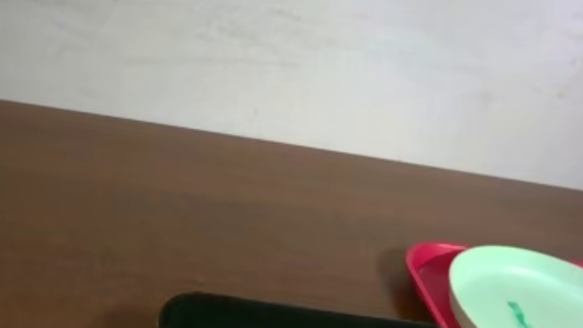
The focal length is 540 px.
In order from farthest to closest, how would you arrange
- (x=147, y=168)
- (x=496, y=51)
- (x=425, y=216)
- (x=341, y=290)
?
(x=496, y=51), (x=425, y=216), (x=147, y=168), (x=341, y=290)

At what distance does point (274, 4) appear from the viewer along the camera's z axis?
1.919ft

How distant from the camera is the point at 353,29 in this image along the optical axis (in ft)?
2.025

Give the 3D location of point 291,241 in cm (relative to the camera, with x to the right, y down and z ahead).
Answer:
(-0.2, 6.7, 46.8)

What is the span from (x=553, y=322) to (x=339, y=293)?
177 mm

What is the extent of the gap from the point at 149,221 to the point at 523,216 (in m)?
0.431

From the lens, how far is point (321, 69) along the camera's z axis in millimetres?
630

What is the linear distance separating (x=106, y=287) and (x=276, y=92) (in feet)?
1.123

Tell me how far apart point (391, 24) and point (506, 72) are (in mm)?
158

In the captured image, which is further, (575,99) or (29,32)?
(575,99)

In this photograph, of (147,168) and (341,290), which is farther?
(147,168)

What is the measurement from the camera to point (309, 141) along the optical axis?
668 millimetres

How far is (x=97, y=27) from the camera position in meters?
0.551

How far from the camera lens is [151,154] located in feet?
1.771

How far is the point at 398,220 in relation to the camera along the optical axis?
56.4 cm

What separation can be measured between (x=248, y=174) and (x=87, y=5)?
240 mm

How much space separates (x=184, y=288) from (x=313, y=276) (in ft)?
0.356

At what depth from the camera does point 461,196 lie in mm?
661

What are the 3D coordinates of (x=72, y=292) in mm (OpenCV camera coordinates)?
(-143, 84, 333)

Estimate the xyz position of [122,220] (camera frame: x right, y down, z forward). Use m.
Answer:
(-0.138, 0.045, 0.425)

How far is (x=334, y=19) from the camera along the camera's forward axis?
1.994ft

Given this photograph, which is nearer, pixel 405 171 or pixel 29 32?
pixel 29 32

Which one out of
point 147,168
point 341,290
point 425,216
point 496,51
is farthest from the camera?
point 496,51
